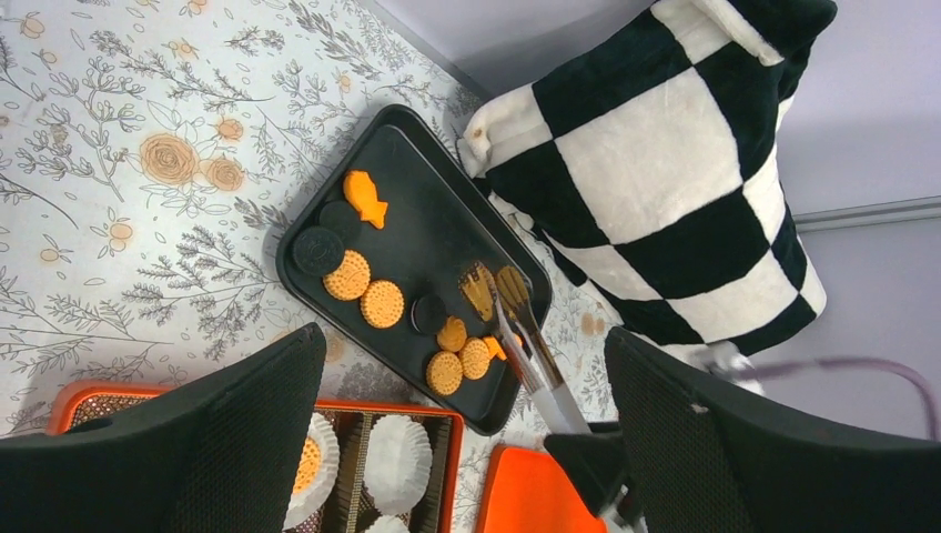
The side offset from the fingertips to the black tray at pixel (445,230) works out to 3.1cm to the left.
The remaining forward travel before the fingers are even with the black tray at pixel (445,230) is 31.7cm.
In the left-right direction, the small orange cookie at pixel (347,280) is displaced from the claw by 11.6cm to the left.
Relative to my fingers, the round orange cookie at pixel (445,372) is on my left.
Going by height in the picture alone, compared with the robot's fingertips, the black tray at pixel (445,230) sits higher.
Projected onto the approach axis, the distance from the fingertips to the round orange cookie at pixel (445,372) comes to 17.4cm.
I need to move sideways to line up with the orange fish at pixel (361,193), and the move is 10.8cm to the left.
